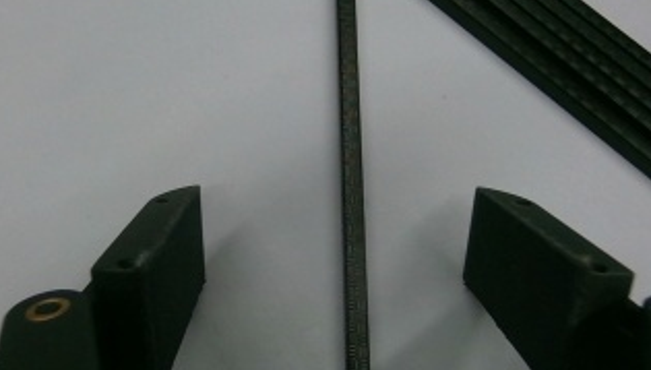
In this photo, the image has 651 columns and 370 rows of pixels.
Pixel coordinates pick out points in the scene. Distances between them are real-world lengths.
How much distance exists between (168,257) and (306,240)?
0.05 metres

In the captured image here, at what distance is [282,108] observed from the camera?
0.13 meters

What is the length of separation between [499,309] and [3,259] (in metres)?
0.11

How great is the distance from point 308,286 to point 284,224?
17 mm

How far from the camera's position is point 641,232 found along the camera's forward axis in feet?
0.39

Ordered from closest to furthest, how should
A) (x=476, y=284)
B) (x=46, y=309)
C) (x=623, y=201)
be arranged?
(x=46, y=309) → (x=476, y=284) → (x=623, y=201)

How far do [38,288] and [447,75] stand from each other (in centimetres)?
12.4

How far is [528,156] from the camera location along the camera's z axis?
125 mm

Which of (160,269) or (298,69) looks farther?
(298,69)

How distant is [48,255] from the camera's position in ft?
0.35

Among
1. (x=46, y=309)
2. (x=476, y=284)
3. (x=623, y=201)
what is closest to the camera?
(x=46, y=309)

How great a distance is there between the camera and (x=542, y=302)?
72mm

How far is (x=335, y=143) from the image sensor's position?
12.3 centimetres

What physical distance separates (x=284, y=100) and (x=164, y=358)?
0.264 ft

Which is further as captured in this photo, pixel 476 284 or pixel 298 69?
pixel 298 69

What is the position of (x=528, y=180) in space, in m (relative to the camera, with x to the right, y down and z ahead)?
(0.053, -0.001, 0.122)

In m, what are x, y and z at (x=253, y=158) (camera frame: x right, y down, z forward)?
(-0.020, -0.007, 0.121)

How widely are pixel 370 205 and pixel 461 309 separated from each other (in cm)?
3.3

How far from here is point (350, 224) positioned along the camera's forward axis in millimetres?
111

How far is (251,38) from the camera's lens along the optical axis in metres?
0.14

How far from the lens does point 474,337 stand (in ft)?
0.34

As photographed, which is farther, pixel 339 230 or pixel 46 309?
pixel 339 230

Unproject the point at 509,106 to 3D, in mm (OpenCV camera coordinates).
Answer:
(52, -22, 131)
